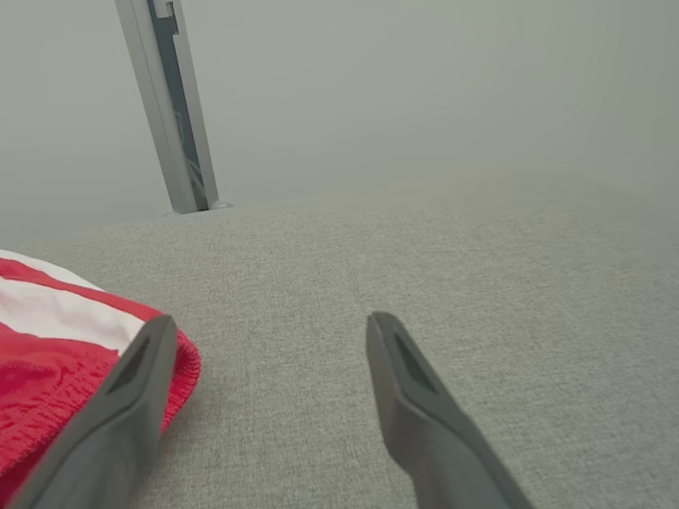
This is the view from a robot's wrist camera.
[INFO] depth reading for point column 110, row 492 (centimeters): 7
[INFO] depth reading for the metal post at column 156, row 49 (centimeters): 58
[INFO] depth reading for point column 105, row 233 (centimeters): 36
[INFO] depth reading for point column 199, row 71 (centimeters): 60
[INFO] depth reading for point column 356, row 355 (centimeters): 23
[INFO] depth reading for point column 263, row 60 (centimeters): 61
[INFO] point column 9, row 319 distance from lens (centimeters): 22
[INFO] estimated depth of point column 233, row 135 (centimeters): 65
